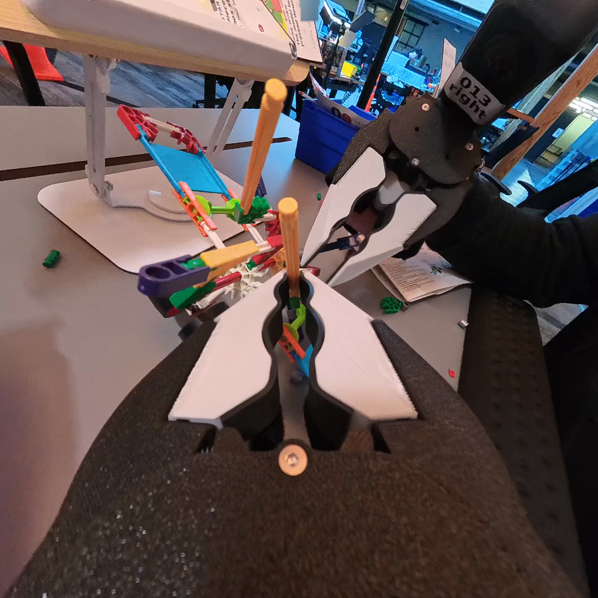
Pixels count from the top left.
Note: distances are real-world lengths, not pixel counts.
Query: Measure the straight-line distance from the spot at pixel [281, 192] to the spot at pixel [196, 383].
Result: 41.3cm
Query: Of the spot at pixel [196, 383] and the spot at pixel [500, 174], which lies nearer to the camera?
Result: the spot at pixel [196, 383]
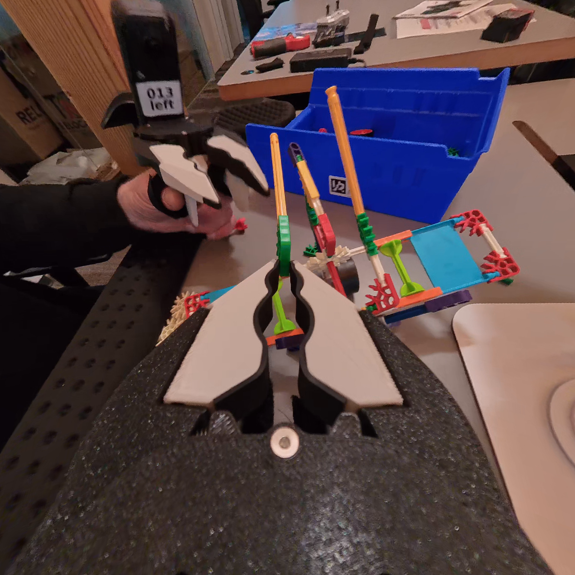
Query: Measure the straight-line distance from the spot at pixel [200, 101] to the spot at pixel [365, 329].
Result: 377.2cm
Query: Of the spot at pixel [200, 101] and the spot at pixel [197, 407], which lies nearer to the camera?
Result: the spot at pixel [197, 407]
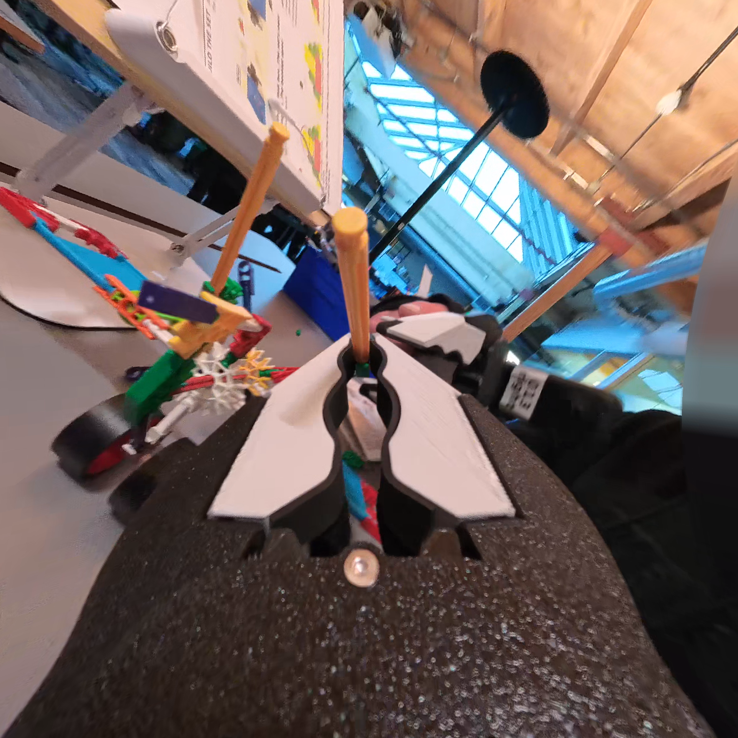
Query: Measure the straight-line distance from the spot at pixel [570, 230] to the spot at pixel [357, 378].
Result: 535.8cm
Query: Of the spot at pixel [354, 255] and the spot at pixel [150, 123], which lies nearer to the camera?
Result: the spot at pixel [354, 255]
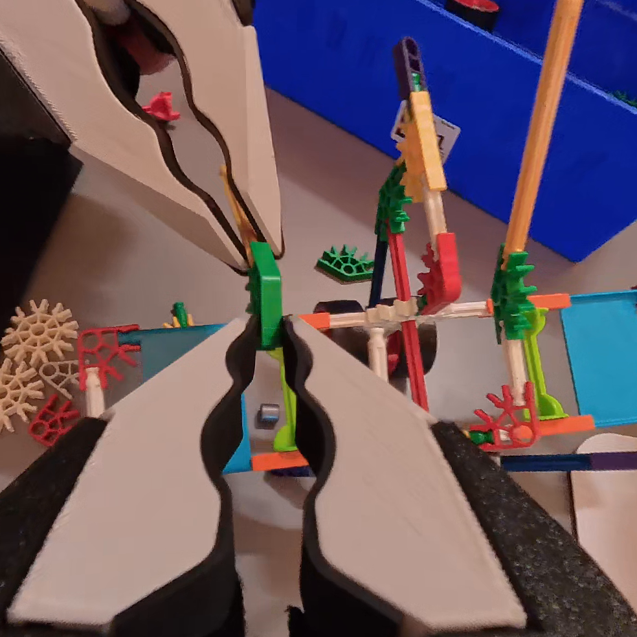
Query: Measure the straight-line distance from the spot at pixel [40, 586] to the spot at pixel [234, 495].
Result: 18.9cm
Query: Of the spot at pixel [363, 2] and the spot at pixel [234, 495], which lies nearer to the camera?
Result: the spot at pixel [234, 495]
